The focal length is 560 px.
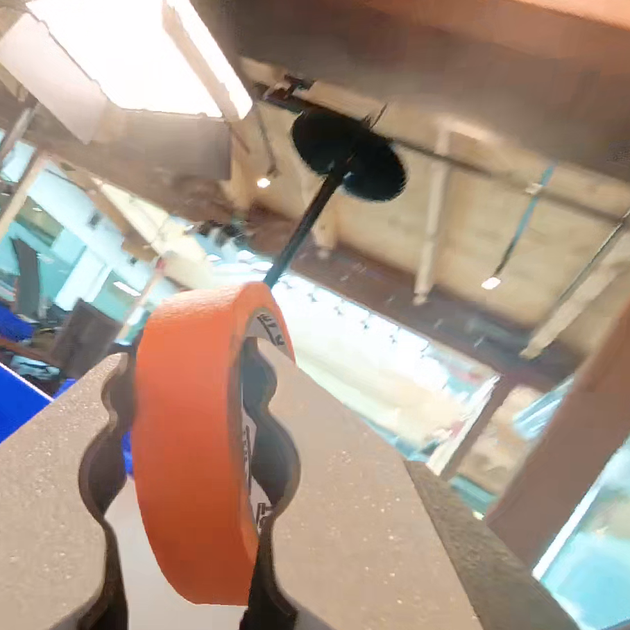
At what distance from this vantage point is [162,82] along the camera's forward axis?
29.22 inches

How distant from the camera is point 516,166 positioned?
4.408 meters

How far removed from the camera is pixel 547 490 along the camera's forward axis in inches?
69.58

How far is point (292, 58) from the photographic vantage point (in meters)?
2.616

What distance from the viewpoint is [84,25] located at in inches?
27.66
